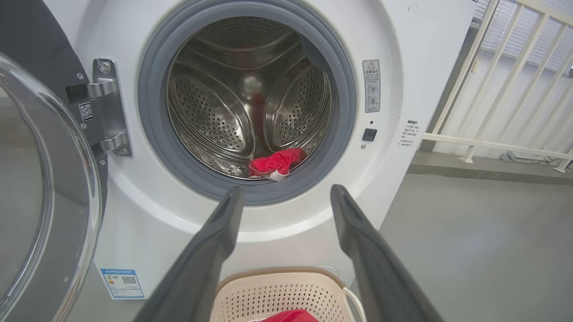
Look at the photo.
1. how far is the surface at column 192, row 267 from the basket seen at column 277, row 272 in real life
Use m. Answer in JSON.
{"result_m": 0.479}
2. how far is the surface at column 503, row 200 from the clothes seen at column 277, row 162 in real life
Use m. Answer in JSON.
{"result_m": 1.608}
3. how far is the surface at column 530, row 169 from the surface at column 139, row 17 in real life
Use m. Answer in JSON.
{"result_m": 2.518}
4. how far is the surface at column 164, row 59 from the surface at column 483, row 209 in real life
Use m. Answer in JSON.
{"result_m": 1.585}
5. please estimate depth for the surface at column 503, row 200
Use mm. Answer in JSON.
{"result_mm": 1302}
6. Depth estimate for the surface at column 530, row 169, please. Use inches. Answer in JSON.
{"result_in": 64.4}
